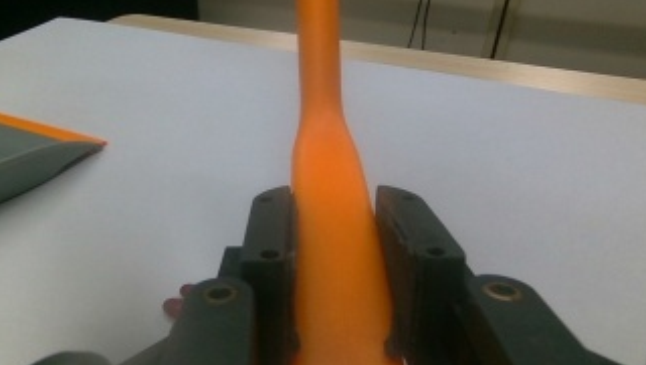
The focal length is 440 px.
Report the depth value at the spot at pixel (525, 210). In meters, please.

0.223 m

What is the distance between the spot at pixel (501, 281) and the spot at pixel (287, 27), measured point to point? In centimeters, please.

152.3 cm

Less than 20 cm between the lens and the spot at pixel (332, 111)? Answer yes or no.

yes

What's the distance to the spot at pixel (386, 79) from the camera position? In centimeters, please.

34.7 cm

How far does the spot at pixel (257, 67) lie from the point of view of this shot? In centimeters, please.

36.6 cm

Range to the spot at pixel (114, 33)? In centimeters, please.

43.5 cm

